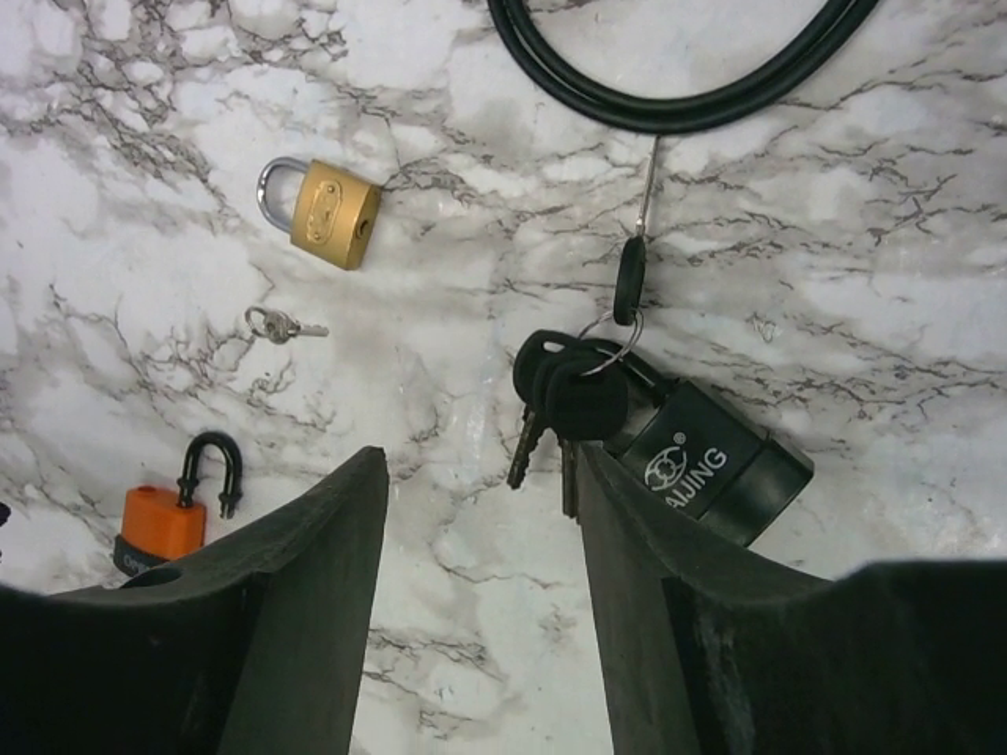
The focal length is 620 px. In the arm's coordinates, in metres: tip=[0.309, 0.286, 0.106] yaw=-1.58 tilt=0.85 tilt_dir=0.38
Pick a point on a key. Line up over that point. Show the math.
Key: pixel (634, 252)
Spot straight below the gripper: (559, 423)
Error right in the picture ≈ 0.022 m
Error up in the picture ≈ 0.054 m
Picture right, in the arm's axes = (cos(yaw), sin(yaw)) = (cos(-1.58), sin(-1.58)) = (-0.009, -1.000)
Picture up, in the arm's axes = (-sin(yaw), cos(yaw)) = (1.000, -0.009)
Move = error right × picture right + error up × picture up = 0.022 × (-0.009, -1.000) + 0.054 × (1.000, -0.009) = (0.054, -0.022) m
Goal = tip + move = (0.309, 0.286) + (0.054, -0.022) = (0.363, 0.264) m
Distance to move = √(0.054² + (-0.022)²) = 0.058 m
Lined up to begin with (within 0.02 m)? 0.058 ≥ 0.02, so no
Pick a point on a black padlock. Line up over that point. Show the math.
Black padlock: pixel (718, 467)
Spot straight below the gripper: (559, 423)
Error right in the picture ≈ 0.049 m
Error up in the picture ≈ -0.013 m
Picture right, in the arm's axes = (cos(yaw), sin(yaw)) = (cos(-1.58), sin(-1.58)) = (-0.009, -1.000)
Picture up, in the arm's axes = (-sin(yaw), cos(yaw)) = (1.000, -0.009)
Move = error right × picture right + error up × picture up = 0.049 × (-0.009, -1.000) + (-0.013) × (1.000, -0.009) = (-0.013, -0.049) m
Goal = tip + move = (0.309, 0.286) + (-0.013, -0.049) = (0.296, 0.237) m
Distance to move = √((-0.013)² + (-0.049)²) = 0.051 m
Lined up to begin with (within 0.02 m)? 0.051 ≥ 0.02, so no
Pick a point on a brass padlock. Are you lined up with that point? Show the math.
Brass padlock: pixel (331, 227)
Spot straight below the gripper: (559, 423)
Error right in the picture ≈ -0.102 m
Error up in the picture ≈ 0.071 m
Picture right, in the arm's axes = (cos(yaw), sin(yaw)) = (cos(-1.58), sin(-1.58)) = (-0.009, -1.000)
Picture up, in the arm's axes = (-sin(yaw), cos(yaw)) = (1.000, -0.009)
Move = error right × picture right + error up × picture up = -0.102 × (-0.009, -1.000) + 0.071 × (1.000, -0.009) = (0.072, 0.101) m
Goal = tip + move = (0.309, 0.286) + (0.072, 0.101) = (0.381, 0.387) m
Distance to move = √(0.072² + 0.101²) = 0.124 m
Lined up (within 0.02 m)? 0.124 ≥ 0.02, so no
